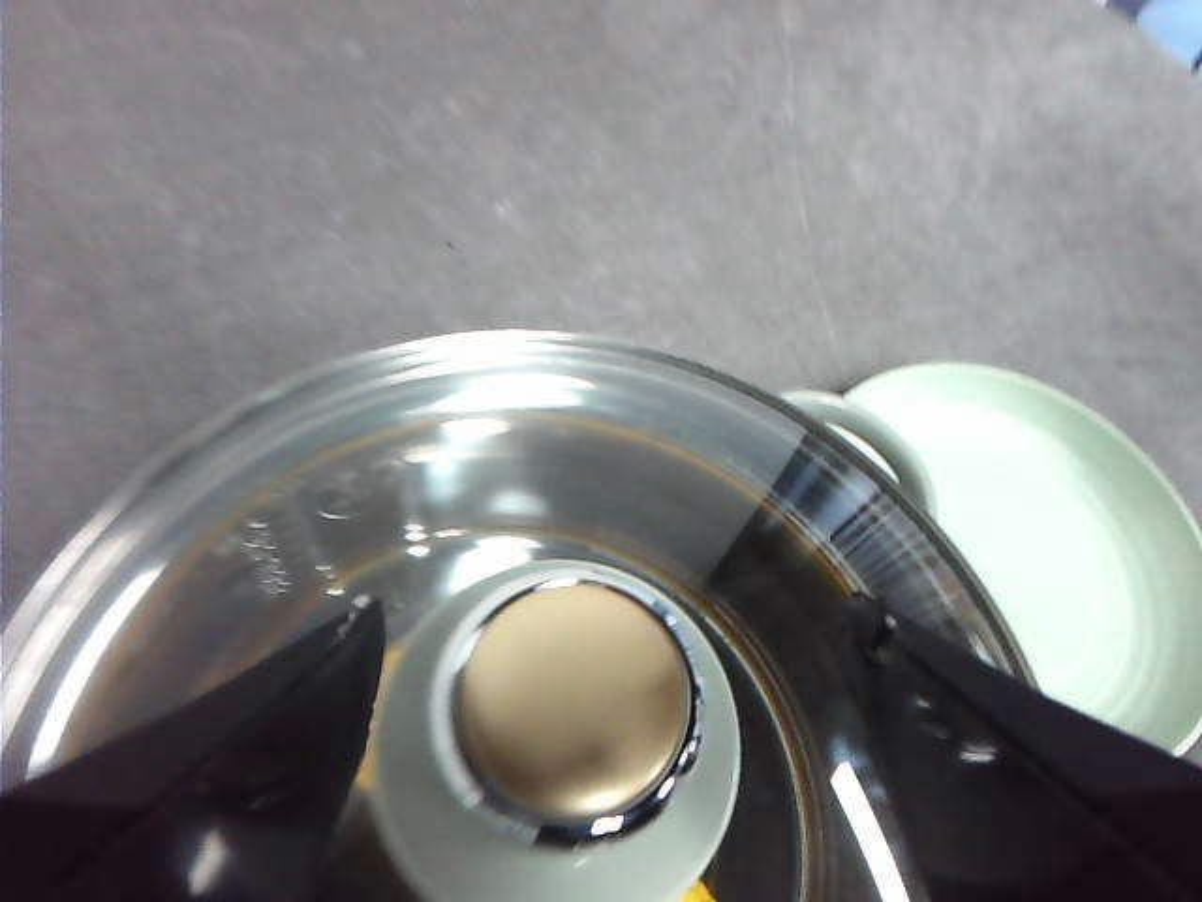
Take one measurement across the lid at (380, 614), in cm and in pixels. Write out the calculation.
True span ≈ 23.9 cm
Opposite edges: (15, 612), (995, 618)
Span in pixels = √((995 − 15)² + (618 − 612)²) = 980 px
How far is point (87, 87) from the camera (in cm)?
46.7
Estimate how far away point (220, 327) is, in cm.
40.0
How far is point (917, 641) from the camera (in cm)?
11.1
